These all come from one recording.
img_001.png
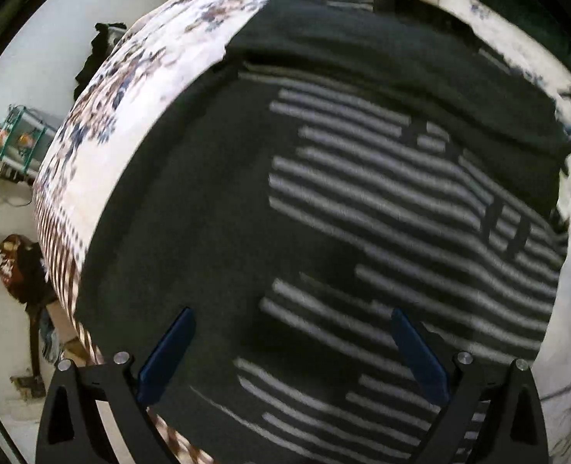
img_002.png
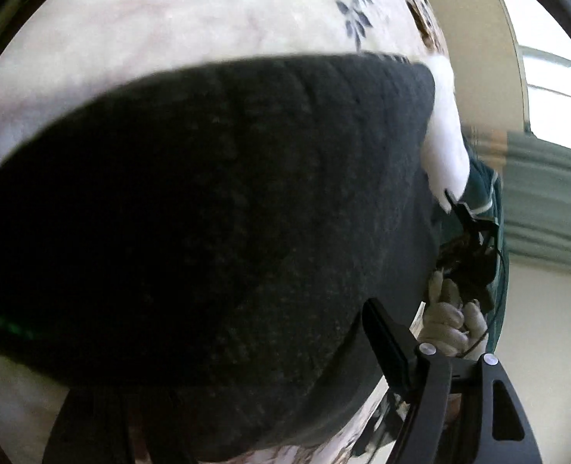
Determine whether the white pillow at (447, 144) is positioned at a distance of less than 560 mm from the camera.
yes
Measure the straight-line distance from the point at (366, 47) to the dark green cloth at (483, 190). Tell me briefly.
Just about 525 mm.
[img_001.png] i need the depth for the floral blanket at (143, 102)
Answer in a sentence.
The depth is 249 mm.
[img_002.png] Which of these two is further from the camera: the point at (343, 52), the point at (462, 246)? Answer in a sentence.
My answer is the point at (462, 246).
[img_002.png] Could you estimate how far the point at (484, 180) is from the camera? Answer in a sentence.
It's roughly 459 mm from the lens.
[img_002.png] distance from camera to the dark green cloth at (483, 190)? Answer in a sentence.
It's about 435 mm away.
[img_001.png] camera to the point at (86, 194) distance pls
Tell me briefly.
245 mm from the camera.
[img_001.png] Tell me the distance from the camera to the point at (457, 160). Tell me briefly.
Estimated at 145 mm.
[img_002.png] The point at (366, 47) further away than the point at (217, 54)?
yes
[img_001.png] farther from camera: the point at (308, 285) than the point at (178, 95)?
no
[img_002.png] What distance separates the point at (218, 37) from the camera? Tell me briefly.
Maybe 61 mm.
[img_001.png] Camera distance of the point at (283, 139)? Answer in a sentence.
It's roughly 179 mm from the lens.
